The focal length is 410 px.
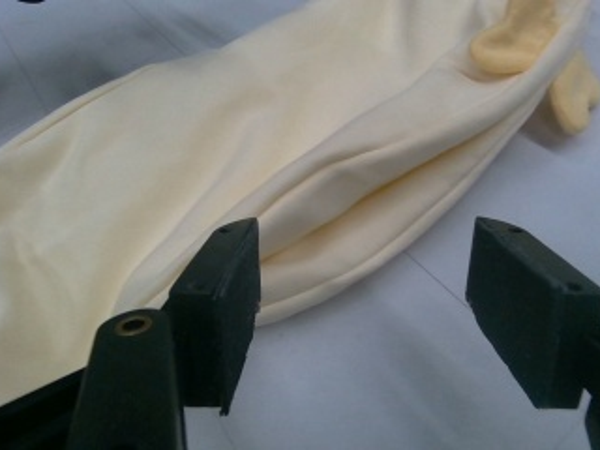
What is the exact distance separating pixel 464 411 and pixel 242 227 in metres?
0.096

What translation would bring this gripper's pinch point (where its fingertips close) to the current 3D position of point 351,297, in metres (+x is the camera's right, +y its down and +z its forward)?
(0.004, 0.021, 0.044)

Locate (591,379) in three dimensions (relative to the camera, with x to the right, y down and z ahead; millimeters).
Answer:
(49, 26, 65)

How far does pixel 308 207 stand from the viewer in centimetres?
14.5

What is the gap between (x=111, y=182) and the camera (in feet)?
0.637

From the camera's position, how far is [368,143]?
0.146 meters

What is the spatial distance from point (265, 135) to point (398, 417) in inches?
5.20

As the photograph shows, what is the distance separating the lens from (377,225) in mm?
158

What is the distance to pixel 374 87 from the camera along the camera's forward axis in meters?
0.200

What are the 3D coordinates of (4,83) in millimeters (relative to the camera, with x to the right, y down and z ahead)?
(-208, -100, 301)

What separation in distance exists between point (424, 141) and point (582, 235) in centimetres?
7.4

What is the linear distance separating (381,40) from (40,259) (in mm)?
196

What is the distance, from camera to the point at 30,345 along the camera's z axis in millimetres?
156

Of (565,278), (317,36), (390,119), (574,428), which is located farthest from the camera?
(317,36)

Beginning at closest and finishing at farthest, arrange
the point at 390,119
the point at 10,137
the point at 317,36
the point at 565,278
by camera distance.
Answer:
the point at 565,278, the point at 390,119, the point at 317,36, the point at 10,137

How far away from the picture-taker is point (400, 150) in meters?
0.146

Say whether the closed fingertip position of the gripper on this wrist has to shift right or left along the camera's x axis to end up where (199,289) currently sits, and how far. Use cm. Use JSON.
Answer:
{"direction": "left", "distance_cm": 3.3}

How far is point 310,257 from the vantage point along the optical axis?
15.6 centimetres

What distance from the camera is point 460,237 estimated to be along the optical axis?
16.1 cm

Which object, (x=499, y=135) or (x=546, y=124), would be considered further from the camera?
(x=546, y=124)

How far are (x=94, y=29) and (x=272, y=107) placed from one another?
0.210 m

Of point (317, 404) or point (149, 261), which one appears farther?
point (149, 261)

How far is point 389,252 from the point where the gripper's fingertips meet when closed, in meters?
0.050

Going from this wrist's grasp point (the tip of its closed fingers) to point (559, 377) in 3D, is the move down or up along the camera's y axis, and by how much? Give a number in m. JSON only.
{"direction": "down", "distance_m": 0.020}

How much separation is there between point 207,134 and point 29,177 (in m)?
0.086

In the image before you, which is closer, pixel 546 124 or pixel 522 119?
pixel 522 119

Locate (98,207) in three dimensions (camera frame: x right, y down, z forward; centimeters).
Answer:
(-9.0, -0.8, 18.9)
